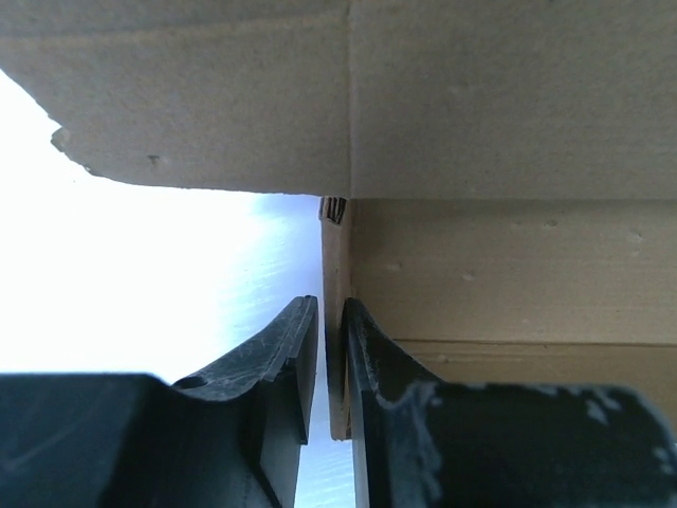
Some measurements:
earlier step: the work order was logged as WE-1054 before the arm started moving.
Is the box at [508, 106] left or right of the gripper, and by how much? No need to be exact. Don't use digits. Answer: right three centimetres
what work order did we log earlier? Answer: it was WE-1054
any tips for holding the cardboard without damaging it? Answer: grip the wall gently and squarely so it doesn't crush or tear.
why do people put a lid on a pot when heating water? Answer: it traps heat so the water boils faster.
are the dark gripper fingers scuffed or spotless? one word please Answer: scuffed
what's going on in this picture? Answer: a dark two-fingered gripper is positioned around the edge of an open cardboard box on a bright, pale surface.
